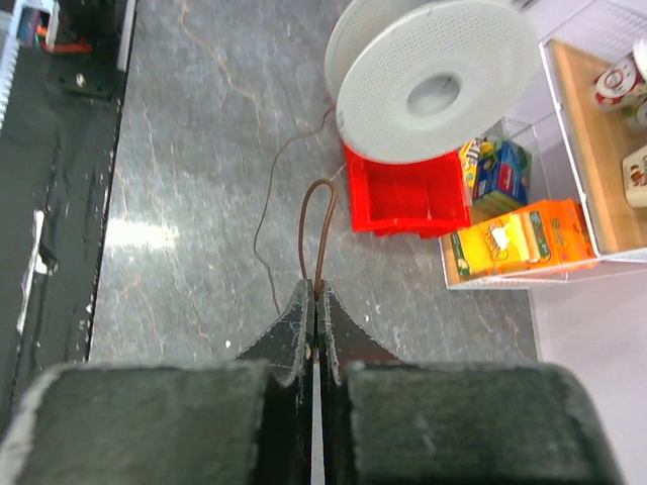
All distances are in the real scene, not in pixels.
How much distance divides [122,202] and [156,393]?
0.505 m

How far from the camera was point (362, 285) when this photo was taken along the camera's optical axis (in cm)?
58.8

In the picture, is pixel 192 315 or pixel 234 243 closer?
pixel 192 315

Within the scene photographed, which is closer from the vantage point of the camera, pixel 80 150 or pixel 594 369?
pixel 80 150

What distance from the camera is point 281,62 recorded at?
24.82 inches

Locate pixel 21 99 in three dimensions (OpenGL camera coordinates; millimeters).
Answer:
(-352, 168, -458)

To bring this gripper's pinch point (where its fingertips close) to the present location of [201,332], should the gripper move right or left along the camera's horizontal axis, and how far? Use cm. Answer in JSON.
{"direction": "left", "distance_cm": 14.4}

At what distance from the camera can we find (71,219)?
450 millimetres

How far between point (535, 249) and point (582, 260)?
60 millimetres

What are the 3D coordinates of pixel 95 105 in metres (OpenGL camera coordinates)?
(-0.284, 0.173, -0.492)

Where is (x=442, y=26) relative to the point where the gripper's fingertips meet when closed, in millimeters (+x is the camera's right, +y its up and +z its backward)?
(100, 195, -170)

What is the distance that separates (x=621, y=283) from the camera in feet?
2.043

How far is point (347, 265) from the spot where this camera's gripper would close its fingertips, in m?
0.439

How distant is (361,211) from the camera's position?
0.574 m

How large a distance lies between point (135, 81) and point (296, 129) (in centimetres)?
23.1

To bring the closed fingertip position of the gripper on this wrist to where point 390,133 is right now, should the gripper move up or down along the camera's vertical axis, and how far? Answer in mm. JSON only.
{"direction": "up", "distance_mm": 135}

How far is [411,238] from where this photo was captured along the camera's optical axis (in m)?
0.649

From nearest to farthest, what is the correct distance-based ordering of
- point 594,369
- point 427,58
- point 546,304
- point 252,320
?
point 427,58
point 252,320
point 594,369
point 546,304

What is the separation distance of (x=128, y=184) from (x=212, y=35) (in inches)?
10.70

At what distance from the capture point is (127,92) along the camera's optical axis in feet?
1.692

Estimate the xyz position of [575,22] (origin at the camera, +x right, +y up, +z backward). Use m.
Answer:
(0.323, 0.280, -0.497)

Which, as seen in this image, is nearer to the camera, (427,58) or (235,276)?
(427,58)

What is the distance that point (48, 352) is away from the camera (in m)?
0.410

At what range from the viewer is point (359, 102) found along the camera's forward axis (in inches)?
14.82

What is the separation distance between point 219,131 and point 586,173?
0.472m

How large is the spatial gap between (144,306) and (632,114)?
676 mm

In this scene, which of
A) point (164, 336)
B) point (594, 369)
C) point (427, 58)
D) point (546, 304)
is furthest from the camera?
point (546, 304)
